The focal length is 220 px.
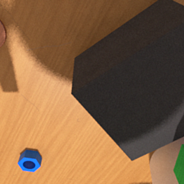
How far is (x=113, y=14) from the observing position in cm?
12.4

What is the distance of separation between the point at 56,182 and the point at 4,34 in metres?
0.141

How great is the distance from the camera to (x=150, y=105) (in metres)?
0.103

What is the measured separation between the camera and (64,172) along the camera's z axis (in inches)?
7.62

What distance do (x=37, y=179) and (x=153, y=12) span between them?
17.0 cm

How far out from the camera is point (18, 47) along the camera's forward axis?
0.433 feet

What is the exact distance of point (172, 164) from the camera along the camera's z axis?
15.8 centimetres

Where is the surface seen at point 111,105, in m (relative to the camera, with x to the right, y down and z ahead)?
(0.009, 0.007, 0.103)

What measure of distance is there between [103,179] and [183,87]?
0.443 ft

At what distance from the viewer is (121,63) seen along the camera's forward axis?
9.2cm

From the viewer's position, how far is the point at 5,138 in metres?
0.171

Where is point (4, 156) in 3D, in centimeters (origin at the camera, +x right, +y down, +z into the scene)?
(-7.3, 5.4, 18.1)

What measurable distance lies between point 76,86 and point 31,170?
11.0cm

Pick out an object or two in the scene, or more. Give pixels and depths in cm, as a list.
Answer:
- block [153, 80]: 9.6 cm
- nut [28, 164]: 18.1 cm

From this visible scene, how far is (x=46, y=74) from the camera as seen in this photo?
0.467 feet
